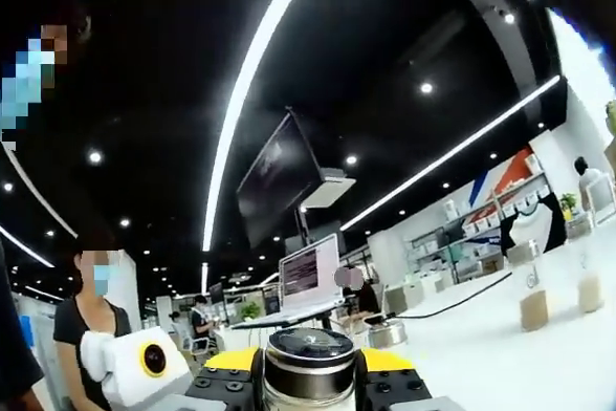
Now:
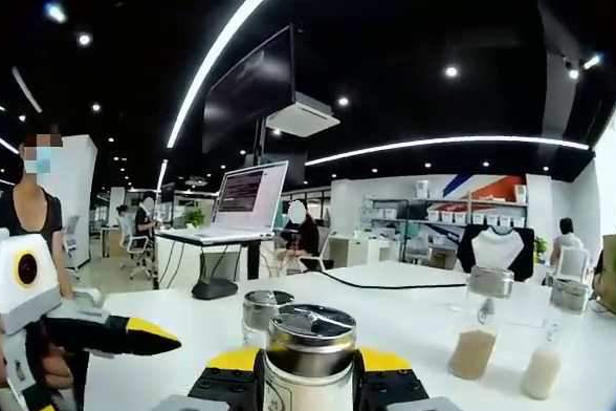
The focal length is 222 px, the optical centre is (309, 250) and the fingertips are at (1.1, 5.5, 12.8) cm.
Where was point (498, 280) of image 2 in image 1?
[526, 248]
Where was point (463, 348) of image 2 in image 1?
[526, 311]
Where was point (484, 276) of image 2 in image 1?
[516, 251]
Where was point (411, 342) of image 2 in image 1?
[484, 331]
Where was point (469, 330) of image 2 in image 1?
[524, 297]
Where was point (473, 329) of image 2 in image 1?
[526, 295]
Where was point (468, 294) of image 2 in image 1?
[513, 272]
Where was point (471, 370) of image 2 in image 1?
[539, 322]
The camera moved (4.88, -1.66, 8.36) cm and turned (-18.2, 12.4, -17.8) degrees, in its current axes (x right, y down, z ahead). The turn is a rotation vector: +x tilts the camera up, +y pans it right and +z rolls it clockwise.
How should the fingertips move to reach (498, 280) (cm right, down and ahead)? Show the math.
Same point in image 1: (526, 248)
Lens distortion: too large to triangulate
Estimated depth ~ 15.4 cm
Right of the camera ~ 18.3 cm
Down from the camera ~ 2.9 cm
From the fingertips = (right, down, depth) - fingertips = (18.3, 2.9, 15.4) - (1.1, 5.5, 12.8) = (17.2, -2.6, 2.6) cm
Would closing now pinch that exact spot? no
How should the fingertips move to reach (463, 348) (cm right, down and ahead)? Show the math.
Same point in image 1: (526, 311)
Lens distortion: too large to triangulate
Estimated depth ~ 17.7 cm
Right of the camera ~ 16.6 cm
Down from the camera ~ 10.6 cm
From the fingertips = (right, down, depth) - fingertips = (16.6, 10.6, 17.7) - (1.1, 5.5, 12.8) = (15.5, 5.1, 4.9) cm
Would closing now pinch that exact spot? no
